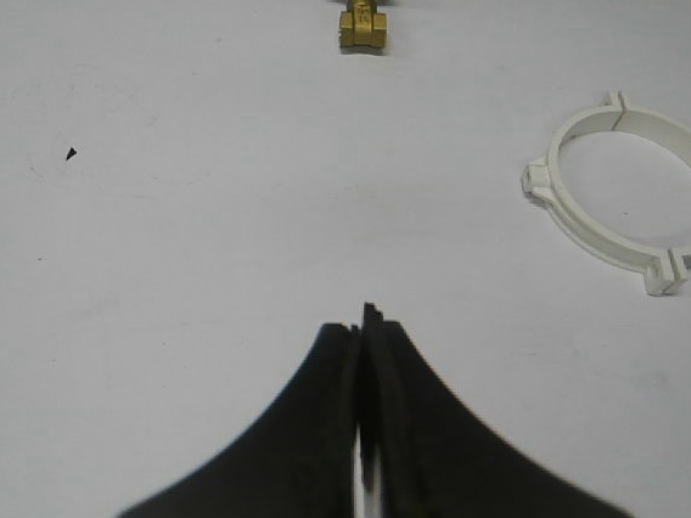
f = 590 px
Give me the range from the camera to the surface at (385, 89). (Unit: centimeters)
~42.8 centimeters.
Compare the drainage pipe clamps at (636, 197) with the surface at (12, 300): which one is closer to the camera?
The surface at (12, 300).
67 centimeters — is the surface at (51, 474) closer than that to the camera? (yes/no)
Yes.
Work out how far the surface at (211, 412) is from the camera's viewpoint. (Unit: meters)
~0.306 meters.
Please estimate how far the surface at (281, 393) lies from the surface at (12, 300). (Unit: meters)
~0.288 meters.
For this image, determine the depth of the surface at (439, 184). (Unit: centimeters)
~38.7 centimeters.
